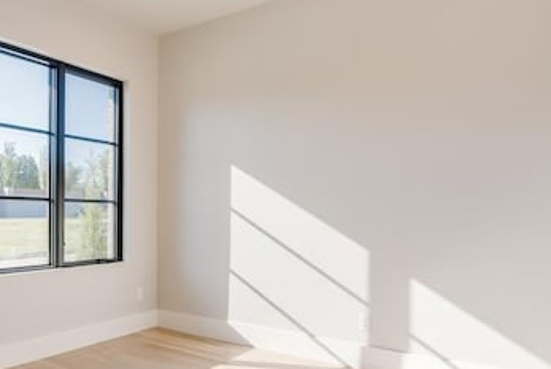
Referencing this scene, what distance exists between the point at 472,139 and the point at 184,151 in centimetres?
253

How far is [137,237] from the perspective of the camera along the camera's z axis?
4.63m

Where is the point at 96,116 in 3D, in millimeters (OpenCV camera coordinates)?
(-1729, -652, 4378)

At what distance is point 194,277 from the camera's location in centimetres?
462

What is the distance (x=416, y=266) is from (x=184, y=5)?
296cm

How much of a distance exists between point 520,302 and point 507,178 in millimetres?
811

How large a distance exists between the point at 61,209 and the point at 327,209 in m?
2.28

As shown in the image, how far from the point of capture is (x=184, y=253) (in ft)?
15.4

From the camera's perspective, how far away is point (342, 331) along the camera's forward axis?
3.88 metres

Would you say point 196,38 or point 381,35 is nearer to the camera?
point 381,35

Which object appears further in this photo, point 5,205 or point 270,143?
point 270,143

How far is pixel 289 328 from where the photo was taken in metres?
4.12

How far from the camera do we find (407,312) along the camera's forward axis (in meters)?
3.67

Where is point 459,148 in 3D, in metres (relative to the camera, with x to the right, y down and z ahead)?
(1.24, -0.23, 3.62)

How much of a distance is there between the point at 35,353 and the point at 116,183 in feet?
5.89

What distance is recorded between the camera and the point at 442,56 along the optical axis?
146 inches

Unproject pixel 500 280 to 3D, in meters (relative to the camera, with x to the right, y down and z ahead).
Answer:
(1.45, 0.65, 3.43)

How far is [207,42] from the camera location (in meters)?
4.70

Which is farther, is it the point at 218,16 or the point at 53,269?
the point at 218,16

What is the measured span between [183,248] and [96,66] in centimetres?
195

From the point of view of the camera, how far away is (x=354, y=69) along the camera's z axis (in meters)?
4.01
